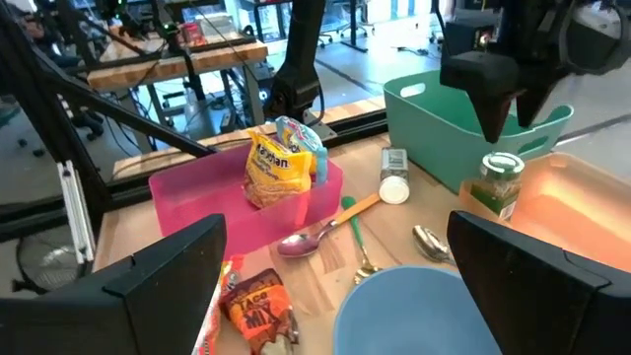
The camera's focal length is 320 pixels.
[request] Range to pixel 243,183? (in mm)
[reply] 572 mm
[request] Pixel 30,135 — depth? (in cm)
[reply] 295.1 cm
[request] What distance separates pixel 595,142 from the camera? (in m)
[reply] 2.136 m
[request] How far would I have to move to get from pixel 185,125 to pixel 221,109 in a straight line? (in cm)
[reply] 30.5 cm
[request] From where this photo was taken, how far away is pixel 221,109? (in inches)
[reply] 102.3 in
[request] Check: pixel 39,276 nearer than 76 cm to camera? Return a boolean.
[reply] false
